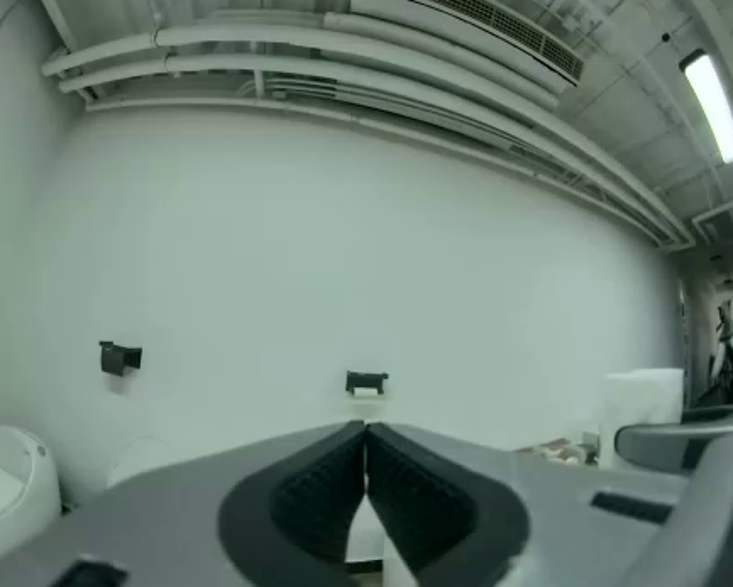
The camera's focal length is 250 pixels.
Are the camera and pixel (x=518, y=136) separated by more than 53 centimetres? yes
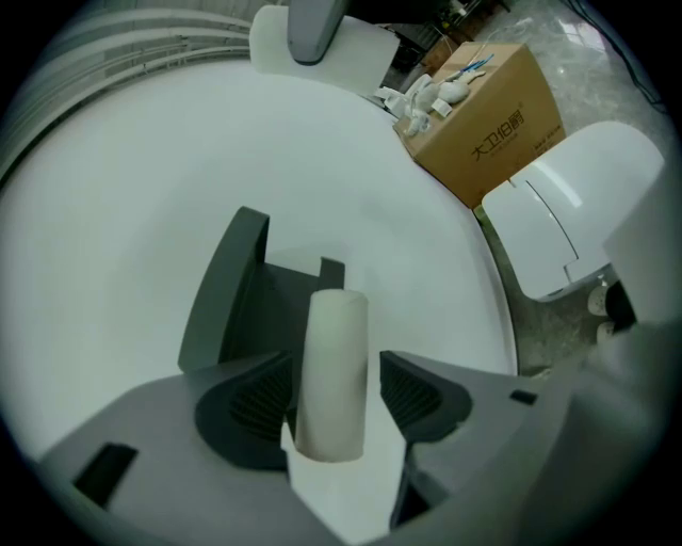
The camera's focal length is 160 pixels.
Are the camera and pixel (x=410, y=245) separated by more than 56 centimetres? no
